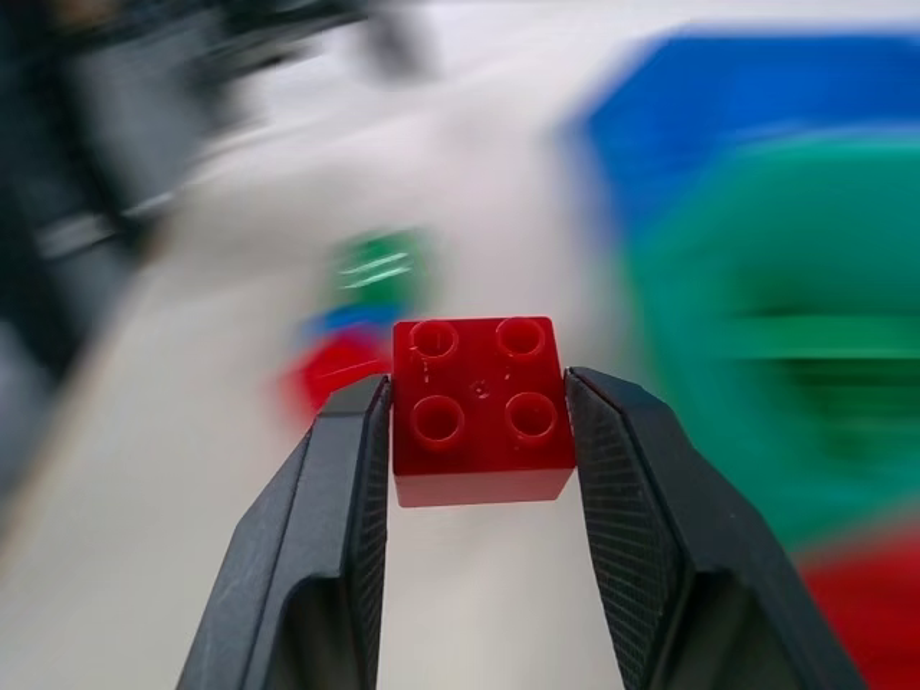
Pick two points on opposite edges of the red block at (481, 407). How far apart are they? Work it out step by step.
Actual size ~ 3.4 cm
Endpoints: (477, 318), (486, 502)
Size in pixels = sqrt((486 - 477)**2 + (502 - 318)**2) = 184 px
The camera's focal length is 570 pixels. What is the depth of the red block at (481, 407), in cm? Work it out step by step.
Depth = focal length * actual size / size in pixels = 570 * 3.4 / 184 = 10.5 cm
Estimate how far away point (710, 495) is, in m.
0.063
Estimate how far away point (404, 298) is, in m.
0.227
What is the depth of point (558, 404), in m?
0.100
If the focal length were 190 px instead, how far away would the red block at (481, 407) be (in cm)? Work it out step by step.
Depth = focal length * actual size / size in pixels = 190 * 3.4 / 184 = 3.5 cm
